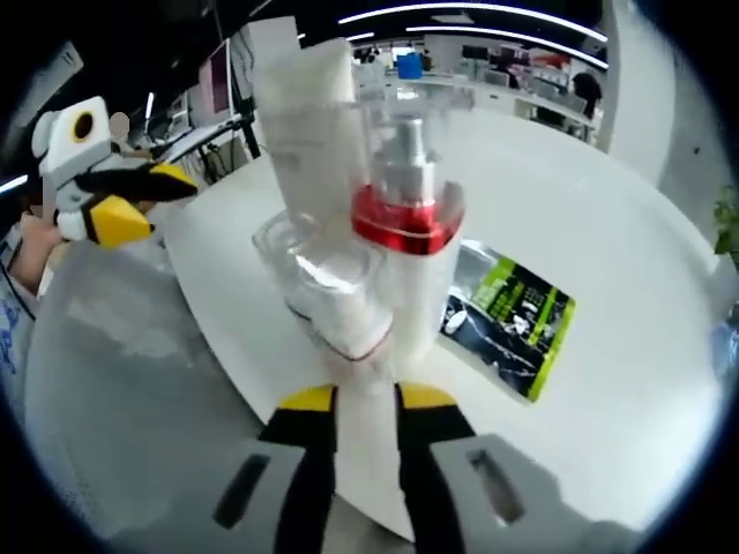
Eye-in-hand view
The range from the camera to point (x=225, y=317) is 21.4 centimetres.
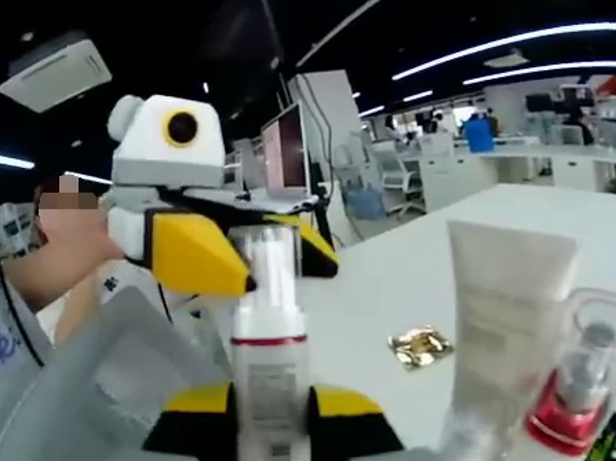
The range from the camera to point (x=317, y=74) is 425.9 centimetres.
